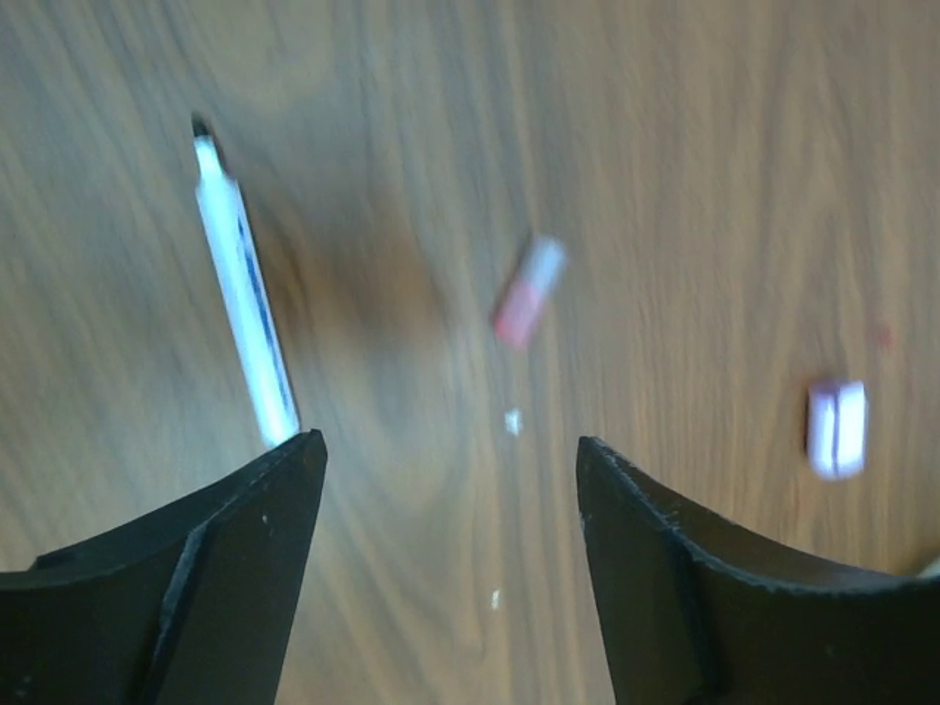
(1) If the arm reached for the image centre instead of the lilac cap located at x=839, y=429, which way would it need to shift to reach the lilac cap located at x=839, y=429, right or left?
Solution: right
(2) If a robot that mixes up left and right were told to grab the one on the right in this view, which of the lilac cap located at x=839, y=429 or the small pink-red cap located at x=526, y=290 would it grab?
Solution: the small pink-red cap
(3) Rotating the picture 90 degrees counterclockwise, which would sit farther left, the lilac cap located at x=839, y=429 or the small pink-red cap located at x=526, y=290?
Solution: the small pink-red cap
